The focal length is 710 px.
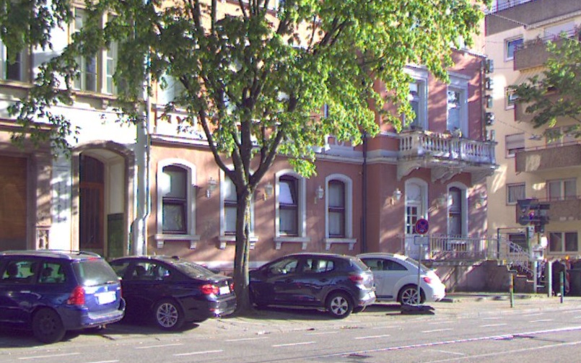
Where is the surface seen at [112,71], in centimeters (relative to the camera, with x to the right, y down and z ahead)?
(-464, -272, 1829)

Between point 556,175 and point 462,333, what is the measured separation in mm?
30842

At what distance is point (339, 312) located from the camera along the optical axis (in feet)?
56.4

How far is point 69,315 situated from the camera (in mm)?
12135

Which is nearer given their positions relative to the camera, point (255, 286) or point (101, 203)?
point (255, 286)

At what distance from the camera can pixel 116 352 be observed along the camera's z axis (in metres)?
10.3

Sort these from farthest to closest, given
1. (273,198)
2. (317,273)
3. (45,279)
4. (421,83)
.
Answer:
(421,83) > (273,198) > (317,273) > (45,279)

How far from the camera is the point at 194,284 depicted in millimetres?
14122

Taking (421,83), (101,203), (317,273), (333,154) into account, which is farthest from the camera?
(421,83)

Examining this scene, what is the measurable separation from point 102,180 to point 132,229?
2.04m

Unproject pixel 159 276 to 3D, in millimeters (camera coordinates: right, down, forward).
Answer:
(-2739, 1900, 14481)

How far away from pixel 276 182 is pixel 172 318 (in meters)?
11.1

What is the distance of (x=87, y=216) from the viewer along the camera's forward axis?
2128 centimetres

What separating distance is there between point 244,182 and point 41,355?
7844mm

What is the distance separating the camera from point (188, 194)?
21854 millimetres

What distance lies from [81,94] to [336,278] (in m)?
8.70

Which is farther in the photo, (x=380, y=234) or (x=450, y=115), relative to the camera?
(x=450, y=115)

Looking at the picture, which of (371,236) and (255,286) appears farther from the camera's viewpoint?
(371,236)

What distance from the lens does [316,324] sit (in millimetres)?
15214

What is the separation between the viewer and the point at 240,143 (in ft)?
56.4

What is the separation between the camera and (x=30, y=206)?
18.5 meters

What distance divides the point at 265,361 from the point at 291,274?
8660 mm

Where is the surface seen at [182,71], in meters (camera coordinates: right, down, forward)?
(-2.11, -2.02, 13.66)
